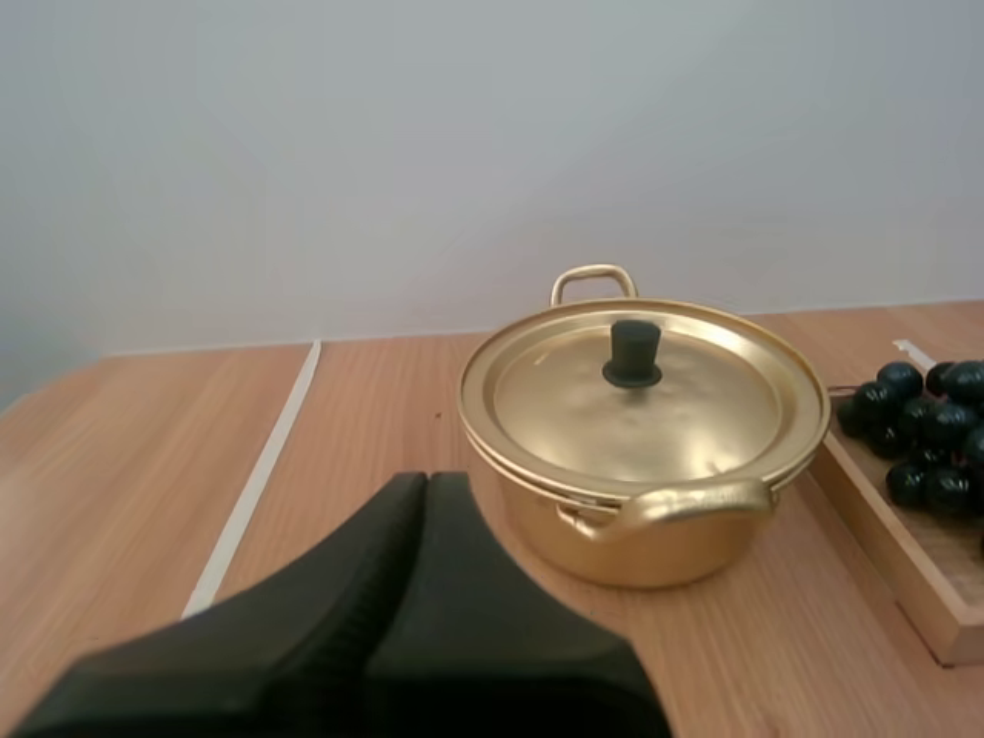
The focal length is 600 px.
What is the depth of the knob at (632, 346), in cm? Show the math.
Real size ≈ 3.2 cm
Endpoints: (632, 320), (632, 388)
Apparent size = 388 − 320 = 68 px
Distance = focal length × real size / apparent size = 600 × 3.2 / 68 = 28.2 cm
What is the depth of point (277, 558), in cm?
30.2
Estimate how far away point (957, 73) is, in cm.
41.3
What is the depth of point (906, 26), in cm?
39.8
